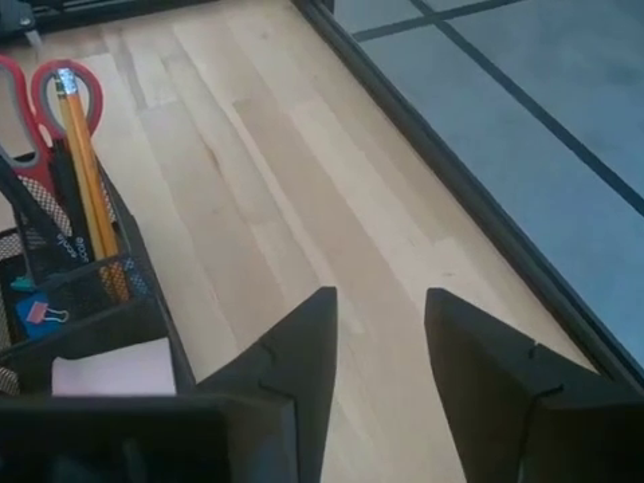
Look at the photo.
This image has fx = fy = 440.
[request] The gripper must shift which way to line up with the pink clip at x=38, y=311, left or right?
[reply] Left, I think.
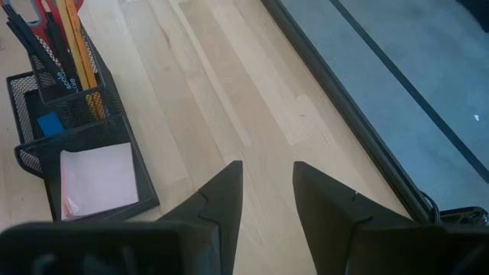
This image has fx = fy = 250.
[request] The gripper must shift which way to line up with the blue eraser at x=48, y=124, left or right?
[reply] Left, I think.
